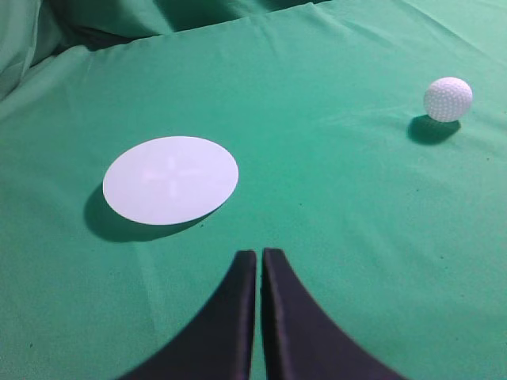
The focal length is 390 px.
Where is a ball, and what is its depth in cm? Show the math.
Position in the image: (447, 100)
Edge pixels: (447, 77), (447, 122)
Size in pixels = 122 - 77 = 45 px
Actual size ~ 4.0 cm
Depth = focal length * actual size / size in pixels = 390 * 4.0 / 45 = 34.7 cm
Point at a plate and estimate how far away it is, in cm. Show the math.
Position in the image: (170, 180)
Edge pixels: (102, 189), (238, 172)
Size in pixels = sqrt((238 - 102)**2 + (189 - 172)**2) = 137 px
Actual size ~ 12.0 cm
Depth = focal length * actual size / size in pixels = 390 * 12.0 / 137 = 34.2 cm
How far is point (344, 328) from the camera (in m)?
0.23
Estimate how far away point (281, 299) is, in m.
0.09
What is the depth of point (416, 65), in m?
0.46
